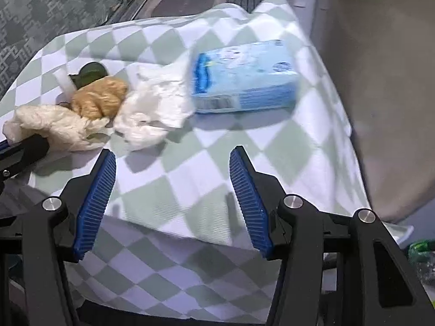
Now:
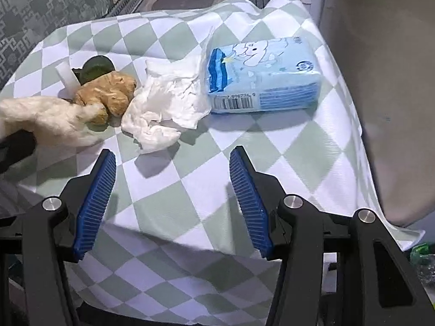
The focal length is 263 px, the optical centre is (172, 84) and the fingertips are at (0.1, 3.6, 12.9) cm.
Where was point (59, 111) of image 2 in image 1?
[62, 116]
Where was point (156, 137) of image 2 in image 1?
[143, 136]
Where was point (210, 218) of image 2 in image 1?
[190, 209]
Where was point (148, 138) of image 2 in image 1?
[137, 137]
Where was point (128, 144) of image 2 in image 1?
[120, 143]
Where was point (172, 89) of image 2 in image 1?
[160, 92]
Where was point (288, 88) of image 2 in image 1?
[265, 88]
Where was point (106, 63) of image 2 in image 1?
[100, 69]
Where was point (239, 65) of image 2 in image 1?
[221, 68]
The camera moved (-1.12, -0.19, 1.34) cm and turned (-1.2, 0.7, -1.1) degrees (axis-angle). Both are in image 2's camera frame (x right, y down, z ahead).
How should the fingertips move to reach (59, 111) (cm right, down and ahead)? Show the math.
Match in image 1: (62, 116)
Lens distortion: small
Without the rotation = (62, 116) rotated by (1.2, -0.7, 1.1) degrees = (58, 108)
Disparity in y = 108 - 111 = -3 px, too small to triangulate
Depth by eye ≈ 14.1 cm
Right of the camera ≈ -6.5 cm
Down from the camera ≈ 1.6 cm
Offset = (right, down, depth) - fingertips = (-6.5, 1.6, 14.1) - (0.1, 3.6, 12.9) = (-6.6, -2.0, 1.2) cm
Between the fingers? no
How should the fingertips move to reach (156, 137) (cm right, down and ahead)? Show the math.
Match in image 1: (143, 136)
Lens distortion: small
Without the rotation = (143, 136) rotated by (1.2, -0.7, 1.1) degrees = (139, 130)
Disparity in x = 139 - 156 = -17 px
Pixels from centre = 139 - 172 = -33 px
Depth = (focal length · move right - pixels from centre · move ahead) / disparity = (263 · (-1.12) - (-33) · 1.34) / (-17) = (-294.56 - (-44.22)) / (-17) = -250.34 / (-17) = 14.7 cm
Right of the camera = (x - centre x) · depth / focal length = (156 - 172) · 14.7 / 263 = -0.9 cm
Down from the camera = (y - centre y) · depth / focal length = (137 - 84) · 14.7 / 263 = 3.0 cm
Offset = (right, down, depth) - fingertips = (-0.9, 3.0, 14.7) - (0.1, 3.6, 12.9) = (-1.0, -0.6, 1.8) cm
Between the fingers? no
